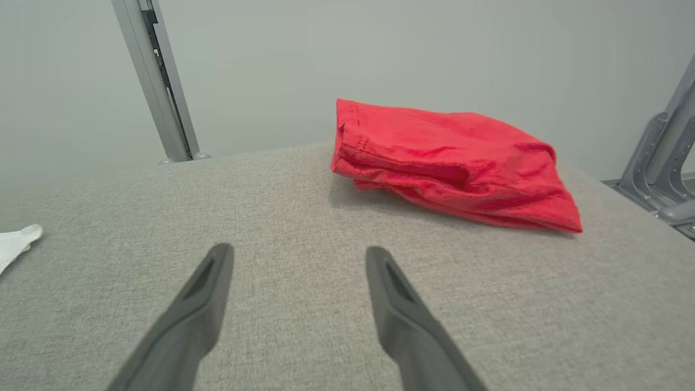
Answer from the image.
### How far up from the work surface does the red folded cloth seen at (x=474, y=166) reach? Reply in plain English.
In this pose, the height of the red folded cloth seen at (x=474, y=166) is 0.053 m.

